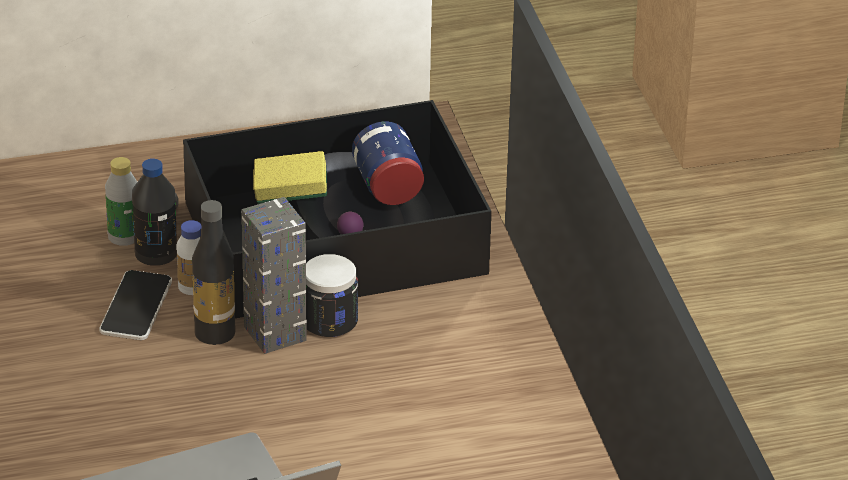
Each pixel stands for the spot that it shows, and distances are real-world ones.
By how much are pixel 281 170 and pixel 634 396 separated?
63.2cm

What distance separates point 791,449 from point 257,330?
4.504 feet

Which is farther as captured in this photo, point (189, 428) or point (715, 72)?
point (715, 72)

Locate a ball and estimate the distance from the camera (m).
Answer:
[349, 223], 4.636 m

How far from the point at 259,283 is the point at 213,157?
0.379 meters

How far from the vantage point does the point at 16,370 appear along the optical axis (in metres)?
4.481

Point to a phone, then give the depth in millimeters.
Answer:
(135, 305), 4592 millimeters

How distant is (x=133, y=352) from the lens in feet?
14.823

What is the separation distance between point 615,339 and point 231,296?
59.2 centimetres

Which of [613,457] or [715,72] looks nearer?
[613,457]

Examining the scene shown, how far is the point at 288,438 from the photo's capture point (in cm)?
437.3

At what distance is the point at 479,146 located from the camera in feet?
20.489

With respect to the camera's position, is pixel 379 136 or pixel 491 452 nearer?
pixel 491 452

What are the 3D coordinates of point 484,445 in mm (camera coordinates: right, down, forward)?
(85, 290, 4369)

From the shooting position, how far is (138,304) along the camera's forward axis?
459.4 cm

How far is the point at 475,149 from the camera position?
245.54 inches

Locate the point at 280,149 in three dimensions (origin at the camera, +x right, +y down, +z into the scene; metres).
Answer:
(-0.223, -0.140, 4.798)

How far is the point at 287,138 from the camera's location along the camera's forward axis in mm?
4790

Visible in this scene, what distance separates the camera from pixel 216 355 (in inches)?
177.79
